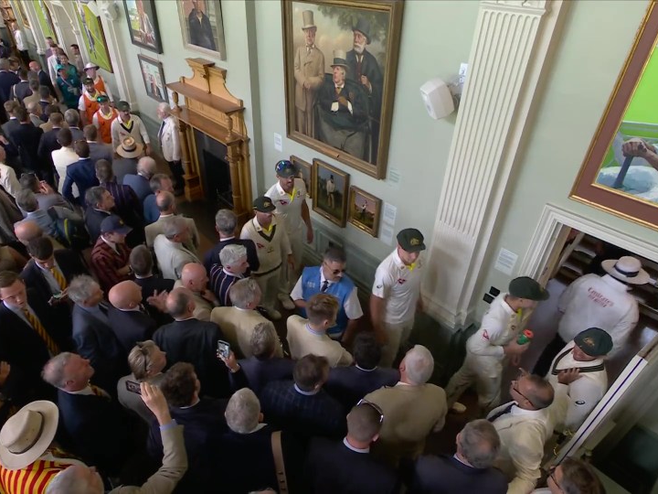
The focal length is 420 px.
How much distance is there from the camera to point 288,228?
14.8 ft

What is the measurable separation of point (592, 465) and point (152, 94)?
7.58 meters

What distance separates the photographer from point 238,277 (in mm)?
3340

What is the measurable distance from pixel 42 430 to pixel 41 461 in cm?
15

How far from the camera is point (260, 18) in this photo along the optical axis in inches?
168

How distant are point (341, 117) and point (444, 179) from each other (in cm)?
119

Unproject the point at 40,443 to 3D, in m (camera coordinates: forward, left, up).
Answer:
(1.98, 1.42, -0.96)

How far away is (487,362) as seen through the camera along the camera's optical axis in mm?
3459

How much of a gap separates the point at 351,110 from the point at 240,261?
171 centimetres

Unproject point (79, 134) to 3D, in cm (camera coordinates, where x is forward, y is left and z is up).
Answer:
(564, 349, 157)

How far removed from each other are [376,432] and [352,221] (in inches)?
106

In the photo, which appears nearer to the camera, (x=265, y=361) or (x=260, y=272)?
(x=265, y=361)

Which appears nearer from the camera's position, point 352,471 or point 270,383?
point 352,471

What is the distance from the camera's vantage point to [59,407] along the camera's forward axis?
8.01ft

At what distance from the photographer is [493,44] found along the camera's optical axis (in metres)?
2.67

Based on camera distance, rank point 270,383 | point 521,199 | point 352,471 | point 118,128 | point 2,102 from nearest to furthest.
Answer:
point 352,471, point 270,383, point 521,199, point 118,128, point 2,102

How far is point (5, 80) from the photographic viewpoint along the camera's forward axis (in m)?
7.90

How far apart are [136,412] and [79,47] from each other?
937 cm

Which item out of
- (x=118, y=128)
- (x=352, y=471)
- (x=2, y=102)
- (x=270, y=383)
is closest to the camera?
(x=352, y=471)

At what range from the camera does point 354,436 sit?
2.13 meters

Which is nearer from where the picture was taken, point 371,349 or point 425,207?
point 371,349

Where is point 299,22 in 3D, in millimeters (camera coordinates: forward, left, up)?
(3808, 279, 2037)

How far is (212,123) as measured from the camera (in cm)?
550
